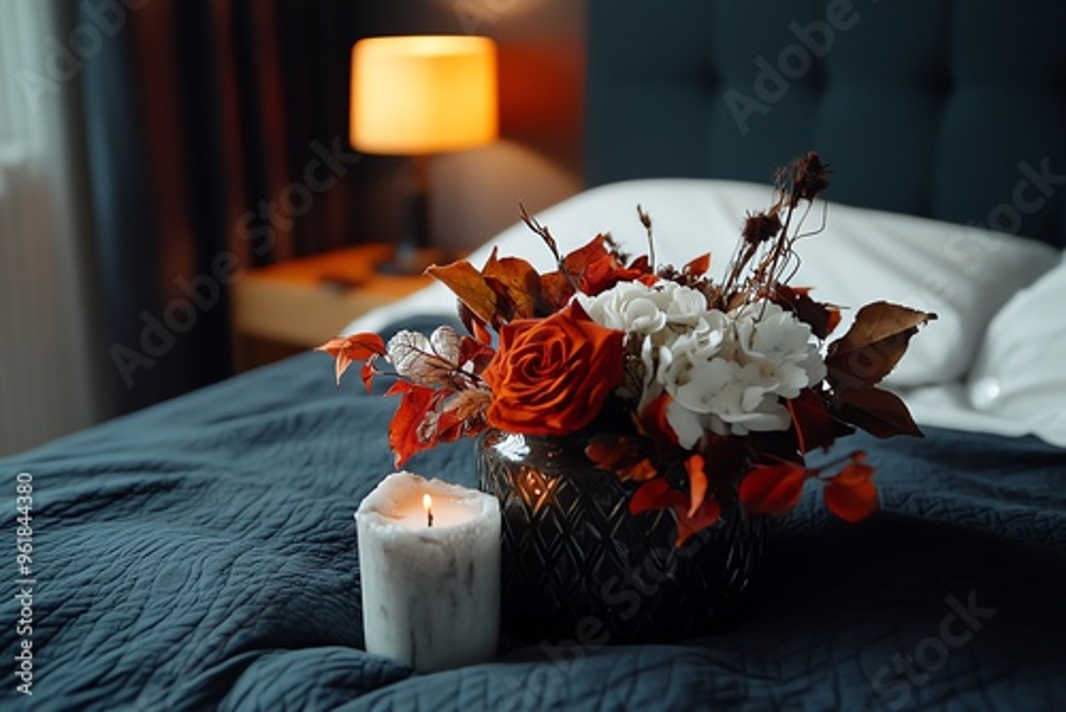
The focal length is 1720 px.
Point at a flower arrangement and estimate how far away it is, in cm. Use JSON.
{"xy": [661, 367], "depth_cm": 102.0}
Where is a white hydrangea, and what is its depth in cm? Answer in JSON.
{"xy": [713, 357], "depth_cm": 102.9}
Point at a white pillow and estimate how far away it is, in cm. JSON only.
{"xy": [826, 256], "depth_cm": 183.9}
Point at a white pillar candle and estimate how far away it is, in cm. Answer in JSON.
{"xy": [429, 572], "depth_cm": 104.3}
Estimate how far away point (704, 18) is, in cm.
220.4
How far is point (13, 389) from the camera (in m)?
2.287
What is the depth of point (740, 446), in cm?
103.3
